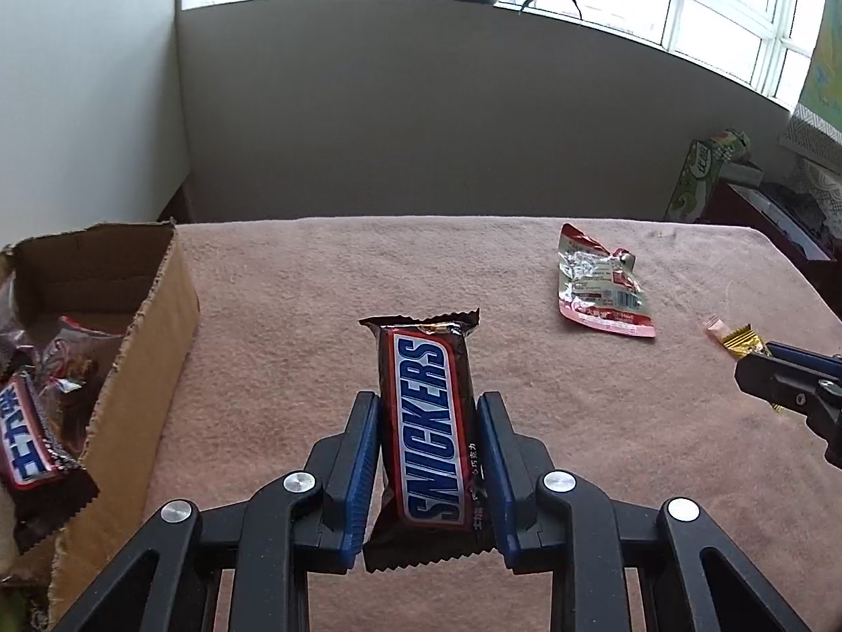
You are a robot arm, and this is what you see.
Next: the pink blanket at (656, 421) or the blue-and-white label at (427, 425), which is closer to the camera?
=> the blue-and-white label
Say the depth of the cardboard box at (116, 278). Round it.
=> 21 cm
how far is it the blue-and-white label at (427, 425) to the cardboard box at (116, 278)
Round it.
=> 23 cm
